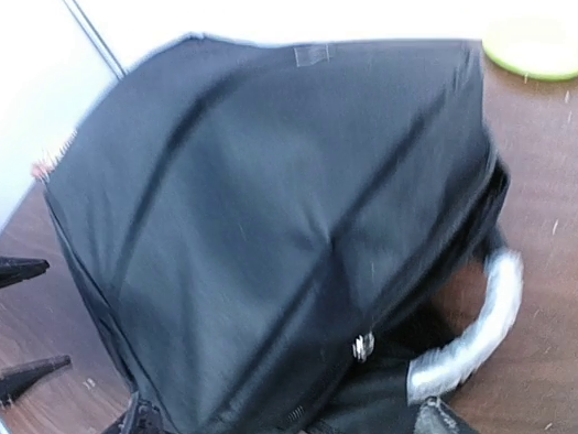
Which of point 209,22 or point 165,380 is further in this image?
point 209,22

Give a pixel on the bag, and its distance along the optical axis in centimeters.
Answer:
(275, 204), 16.8 centimeters

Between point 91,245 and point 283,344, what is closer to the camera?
point 283,344

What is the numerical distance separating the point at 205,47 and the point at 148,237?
0.616 feet

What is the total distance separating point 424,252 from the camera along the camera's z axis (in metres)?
0.161

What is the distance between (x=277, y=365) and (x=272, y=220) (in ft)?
0.210

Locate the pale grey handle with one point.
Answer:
[479,329]

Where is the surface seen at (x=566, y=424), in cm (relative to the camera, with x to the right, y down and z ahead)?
(18.8, 13.8, 17.6)

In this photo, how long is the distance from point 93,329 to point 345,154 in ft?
1.138

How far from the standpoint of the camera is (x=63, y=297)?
40.8 cm

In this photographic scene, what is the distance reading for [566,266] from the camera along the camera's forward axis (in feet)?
0.786

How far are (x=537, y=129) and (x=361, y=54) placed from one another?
0.258m

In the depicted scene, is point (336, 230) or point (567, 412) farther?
point (567, 412)

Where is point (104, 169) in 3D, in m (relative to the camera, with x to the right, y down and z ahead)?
(-0.131, -0.034, 0.242)

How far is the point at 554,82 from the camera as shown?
1.157 feet

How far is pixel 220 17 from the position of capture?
627mm

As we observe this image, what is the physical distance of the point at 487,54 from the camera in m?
0.418

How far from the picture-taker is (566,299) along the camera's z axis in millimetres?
226

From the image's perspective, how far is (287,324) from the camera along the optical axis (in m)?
0.154
